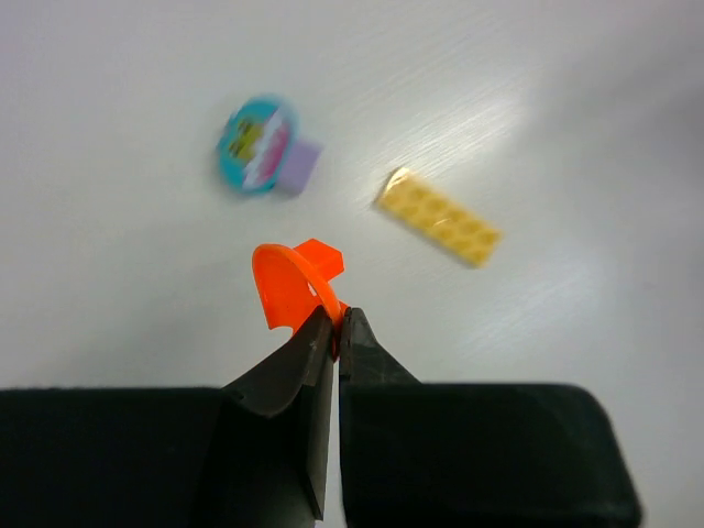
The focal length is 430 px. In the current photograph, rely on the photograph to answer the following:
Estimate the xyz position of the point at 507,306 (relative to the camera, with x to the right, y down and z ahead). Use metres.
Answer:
(0.120, 0.029, 0.338)

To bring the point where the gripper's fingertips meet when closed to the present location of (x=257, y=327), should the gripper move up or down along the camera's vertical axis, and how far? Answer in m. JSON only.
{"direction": "down", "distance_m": 0.026}

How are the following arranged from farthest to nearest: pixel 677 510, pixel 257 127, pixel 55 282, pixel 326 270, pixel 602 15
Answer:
pixel 677 510, pixel 602 15, pixel 55 282, pixel 257 127, pixel 326 270

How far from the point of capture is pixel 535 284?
1.112 feet

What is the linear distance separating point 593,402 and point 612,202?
14.27 inches

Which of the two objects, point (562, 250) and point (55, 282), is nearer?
point (55, 282)

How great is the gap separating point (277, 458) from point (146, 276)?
10.97 inches

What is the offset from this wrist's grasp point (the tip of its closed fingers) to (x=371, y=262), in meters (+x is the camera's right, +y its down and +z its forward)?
(0.018, -0.022, 0.170)

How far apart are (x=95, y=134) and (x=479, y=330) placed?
30.9 cm

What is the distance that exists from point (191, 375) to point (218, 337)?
0.04 metres

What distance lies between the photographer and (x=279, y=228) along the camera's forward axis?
1.010ft

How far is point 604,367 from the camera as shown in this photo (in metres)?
0.36

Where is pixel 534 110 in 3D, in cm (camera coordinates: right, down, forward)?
(13.4, -11.9, 32.0)

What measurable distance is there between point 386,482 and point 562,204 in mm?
347

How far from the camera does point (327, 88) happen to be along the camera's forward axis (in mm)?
300

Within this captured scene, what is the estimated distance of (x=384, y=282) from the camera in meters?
0.32

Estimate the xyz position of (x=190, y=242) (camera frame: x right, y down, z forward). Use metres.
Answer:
(-0.115, -0.019, 0.301)

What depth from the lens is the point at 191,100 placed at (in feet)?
0.95

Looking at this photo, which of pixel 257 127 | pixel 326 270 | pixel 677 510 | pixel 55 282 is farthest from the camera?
pixel 677 510

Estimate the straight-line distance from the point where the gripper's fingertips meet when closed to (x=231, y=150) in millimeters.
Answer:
165

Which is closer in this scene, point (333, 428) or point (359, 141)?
point (359, 141)

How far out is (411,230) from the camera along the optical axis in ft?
1.05

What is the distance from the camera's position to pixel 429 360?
336 millimetres

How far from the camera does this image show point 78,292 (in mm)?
296

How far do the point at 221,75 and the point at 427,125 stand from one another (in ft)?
0.48

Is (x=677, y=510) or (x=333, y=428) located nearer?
(x=333, y=428)

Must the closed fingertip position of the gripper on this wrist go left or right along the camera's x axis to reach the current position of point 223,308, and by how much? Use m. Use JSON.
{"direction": "left", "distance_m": 0.089}
